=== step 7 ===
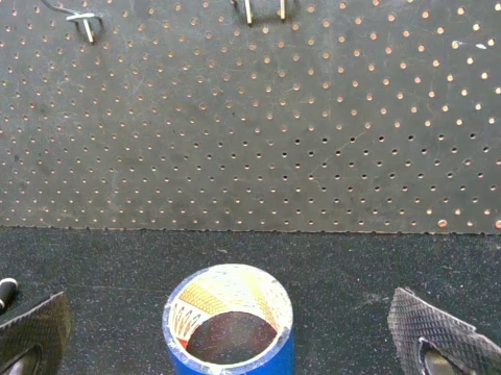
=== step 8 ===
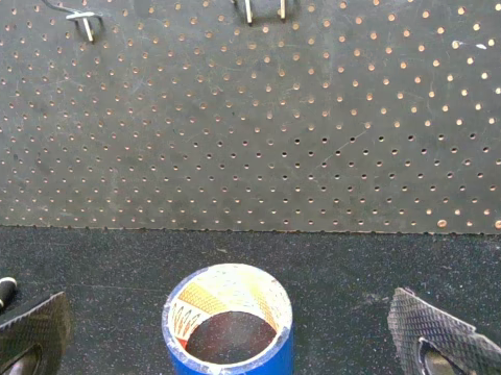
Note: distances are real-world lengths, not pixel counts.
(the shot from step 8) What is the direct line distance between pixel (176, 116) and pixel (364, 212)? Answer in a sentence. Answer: The vector from pixel (176, 116) to pixel (364, 212) has a length of 21.4 cm.
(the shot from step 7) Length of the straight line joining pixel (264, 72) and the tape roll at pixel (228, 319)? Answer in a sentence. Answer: The estimated distance from the tape roll at pixel (228, 319) to pixel (264, 72) is 21.7 cm.
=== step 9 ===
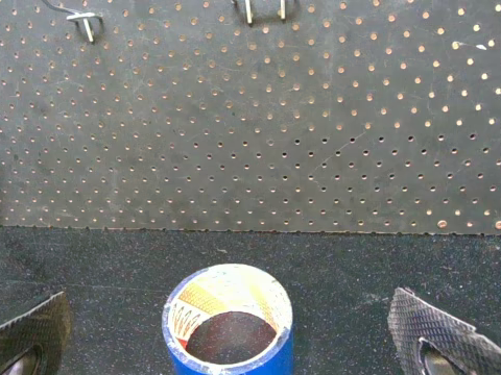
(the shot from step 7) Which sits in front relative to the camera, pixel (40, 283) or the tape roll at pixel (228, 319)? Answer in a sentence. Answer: Looking at pixel (40, 283) and the tape roll at pixel (228, 319), what sits nearer the lens is the tape roll at pixel (228, 319).
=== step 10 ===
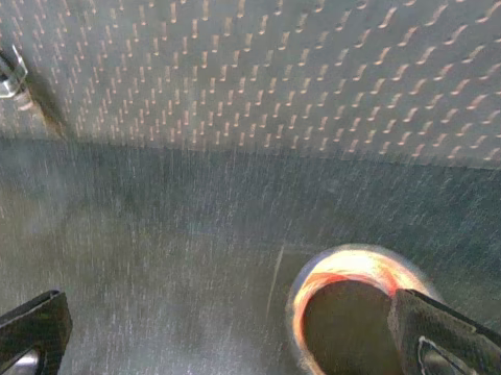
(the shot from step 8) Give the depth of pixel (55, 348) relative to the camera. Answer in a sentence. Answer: Relative to the camera, pixel (55, 348) sits at a depth of 8.6 cm.
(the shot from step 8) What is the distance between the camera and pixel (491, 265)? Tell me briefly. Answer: Pixel (491, 265) is at a depth of 31.4 cm.
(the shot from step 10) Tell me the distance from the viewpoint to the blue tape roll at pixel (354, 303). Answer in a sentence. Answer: Relative to the camera, the blue tape roll at pixel (354, 303) sits at a depth of 25.1 cm.
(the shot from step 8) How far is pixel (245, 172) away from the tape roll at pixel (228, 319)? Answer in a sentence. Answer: The vector from pixel (245, 172) to the tape roll at pixel (228, 319) has a length of 14.5 cm.
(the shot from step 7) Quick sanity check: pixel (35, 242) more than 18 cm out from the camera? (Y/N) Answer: Y
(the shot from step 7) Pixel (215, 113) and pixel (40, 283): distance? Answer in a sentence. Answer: Pixel (40, 283) lies at a distance from pixel (215, 113) of about 25.0 cm.
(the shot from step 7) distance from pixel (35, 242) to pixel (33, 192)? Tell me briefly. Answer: Going straight from pixel (35, 242) to pixel (33, 192) covers 6.2 cm.
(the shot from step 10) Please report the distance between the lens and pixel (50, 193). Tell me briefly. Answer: Pixel (50, 193) is at a depth of 37.3 cm.
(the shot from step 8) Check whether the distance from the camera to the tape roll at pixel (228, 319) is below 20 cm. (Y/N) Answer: N
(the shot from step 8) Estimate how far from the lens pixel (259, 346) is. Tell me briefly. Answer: The distance from the camera to pixel (259, 346) is 25.9 cm.
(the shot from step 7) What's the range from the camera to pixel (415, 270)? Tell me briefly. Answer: The range from the camera to pixel (415, 270) is 31.5 cm.
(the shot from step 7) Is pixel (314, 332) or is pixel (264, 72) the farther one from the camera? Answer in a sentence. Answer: Of pixel (314, 332) and pixel (264, 72), the more remote from the camera is pixel (264, 72).
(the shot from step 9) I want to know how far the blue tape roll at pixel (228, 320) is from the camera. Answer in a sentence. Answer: In camera coordinates, the blue tape roll at pixel (228, 320) has a depth of 28.2 cm.
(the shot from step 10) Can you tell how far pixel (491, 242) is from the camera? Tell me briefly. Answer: The distance from the camera to pixel (491, 242) is 25.4 cm.
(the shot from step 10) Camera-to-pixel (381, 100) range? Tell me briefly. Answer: The distance from the camera to pixel (381, 100) is 25.8 cm.
